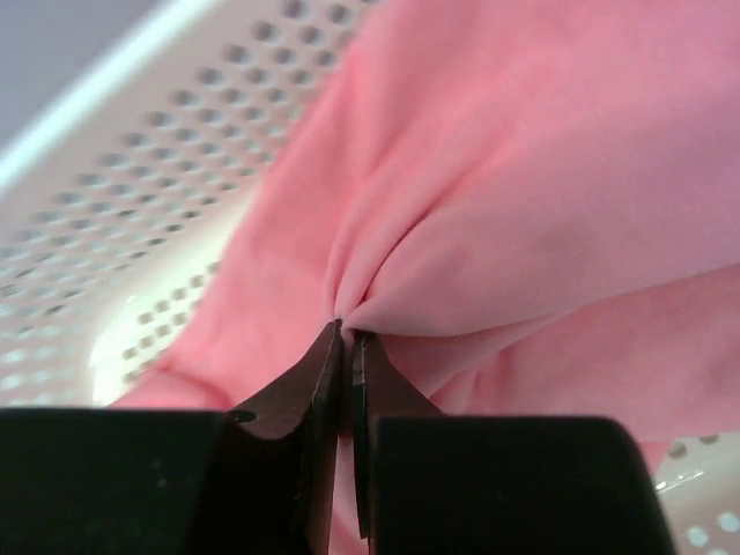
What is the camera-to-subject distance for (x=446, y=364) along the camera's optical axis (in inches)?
5.70

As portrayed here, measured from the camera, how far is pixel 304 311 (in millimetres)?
172

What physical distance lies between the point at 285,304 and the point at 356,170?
0.058 metres

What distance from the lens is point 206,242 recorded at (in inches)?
8.39

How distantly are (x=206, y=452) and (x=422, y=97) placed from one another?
14.4 centimetres

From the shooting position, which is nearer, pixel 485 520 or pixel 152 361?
pixel 485 520

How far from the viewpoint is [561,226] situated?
5.19 inches

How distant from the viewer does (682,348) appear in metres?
0.140

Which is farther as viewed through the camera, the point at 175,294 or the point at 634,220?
the point at 175,294

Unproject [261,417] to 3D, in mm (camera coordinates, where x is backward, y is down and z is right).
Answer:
(-75, 22, -18)

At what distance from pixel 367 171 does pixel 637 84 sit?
87 millimetres

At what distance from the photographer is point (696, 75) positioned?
124 millimetres

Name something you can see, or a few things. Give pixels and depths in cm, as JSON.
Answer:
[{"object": "pink shirt", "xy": [522, 175], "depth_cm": 13.3}]

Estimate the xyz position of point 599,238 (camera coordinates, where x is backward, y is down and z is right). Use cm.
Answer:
(-13.2, -1.3, 6.7)

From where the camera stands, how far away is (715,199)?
12.3 centimetres

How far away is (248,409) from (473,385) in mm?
91

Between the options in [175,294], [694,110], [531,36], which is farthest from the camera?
[175,294]

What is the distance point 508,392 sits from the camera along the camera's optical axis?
14.8 centimetres
